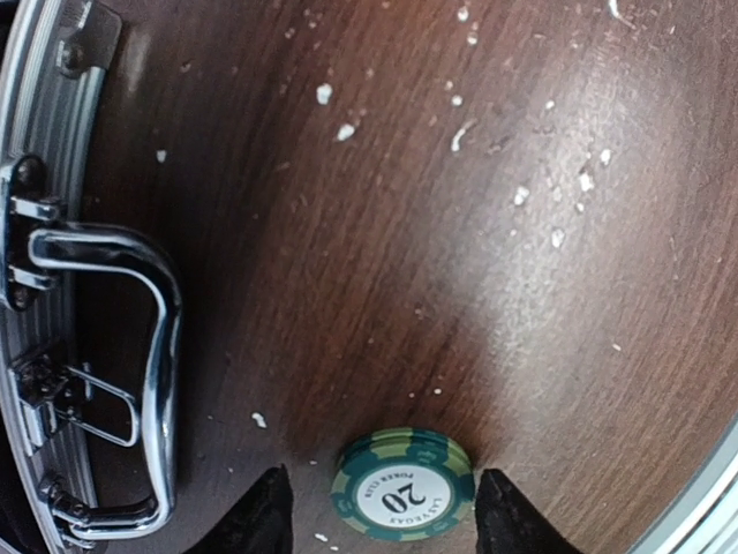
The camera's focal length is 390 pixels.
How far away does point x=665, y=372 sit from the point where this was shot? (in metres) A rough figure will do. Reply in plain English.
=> Point x=665, y=372 has a depth from the camera of 0.09m.
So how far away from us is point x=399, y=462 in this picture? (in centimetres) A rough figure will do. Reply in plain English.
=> Looking through the camera, point x=399, y=462 is about 9cm away.
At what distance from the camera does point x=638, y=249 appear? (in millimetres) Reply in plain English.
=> In this image, the depth of point x=638, y=249 is roughly 82mm.
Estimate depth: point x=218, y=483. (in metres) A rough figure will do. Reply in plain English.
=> In camera coordinates, point x=218, y=483 has a depth of 0.11m.
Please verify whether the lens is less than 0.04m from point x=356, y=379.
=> No
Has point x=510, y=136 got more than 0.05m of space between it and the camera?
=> Yes
